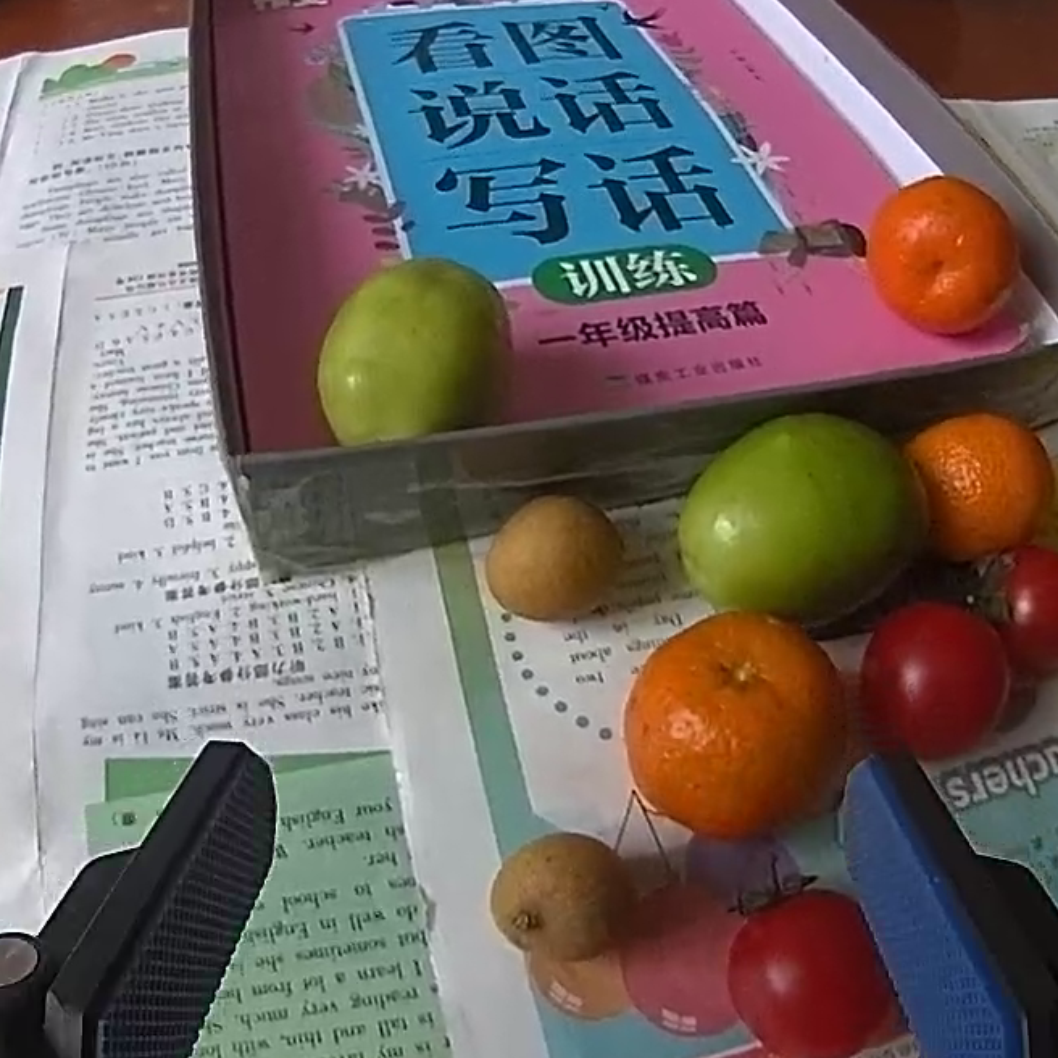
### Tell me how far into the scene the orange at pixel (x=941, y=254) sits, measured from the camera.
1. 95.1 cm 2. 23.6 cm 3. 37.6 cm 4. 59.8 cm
2.

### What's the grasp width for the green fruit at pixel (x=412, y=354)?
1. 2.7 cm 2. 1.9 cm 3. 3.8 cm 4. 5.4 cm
3.

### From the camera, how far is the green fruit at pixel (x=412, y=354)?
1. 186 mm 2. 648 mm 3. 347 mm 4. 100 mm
1.

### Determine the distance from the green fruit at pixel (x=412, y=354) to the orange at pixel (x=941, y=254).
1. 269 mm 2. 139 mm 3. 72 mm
2.

